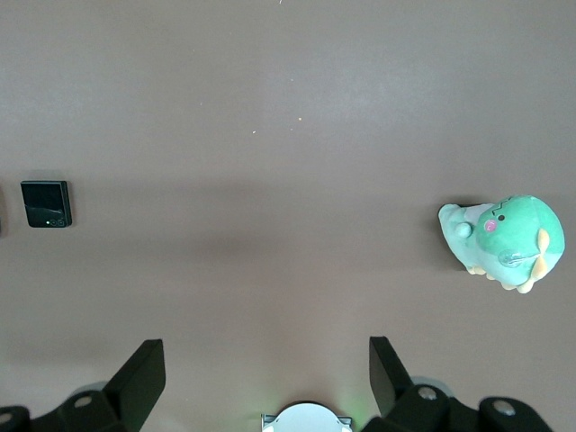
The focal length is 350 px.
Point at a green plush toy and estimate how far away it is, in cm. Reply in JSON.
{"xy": [508, 240], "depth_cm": 45.9}
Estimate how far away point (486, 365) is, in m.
0.690
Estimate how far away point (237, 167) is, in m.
0.606
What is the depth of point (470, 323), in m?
0.669
